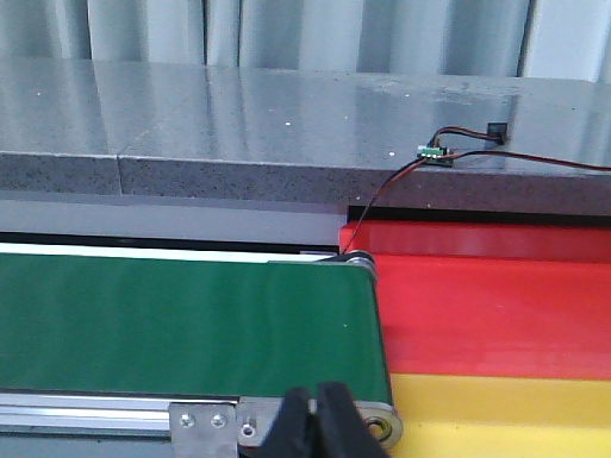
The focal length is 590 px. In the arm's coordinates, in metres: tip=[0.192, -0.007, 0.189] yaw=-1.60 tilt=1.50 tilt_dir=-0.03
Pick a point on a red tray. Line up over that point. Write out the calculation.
Red tray: at (479, 300)
Spot straight below the gripper: below the picture
Offset right in the picture ≈ 0.146 m
Offset up in the picture ≈ 0.374 m
Picture right, in the arm's axes = (cos(yaw), sin(yaw)) = (cos(-1.60), sin(-1.60)) = (-0.029, -1.000)
Picture up, in the arm's axes = (-sin(yaw), cos(yaw)) = (1.000, -0.029)
Move = offset right × picture right + offset up × picture up = 0.146 × (-0.029, -1.000) + 0.374 × (1.000, -0.029) = (0.370, -0.157) m
Target = tip + move = (0.192, -0.007) + (0.370, -0.157) = (0.562, -0.164) m
Distance to move = √(0.370² + (-0.157)²) = 0.402 m
Lined up already (within 0.02 m)? 0.402 ≥ 0.02, so no
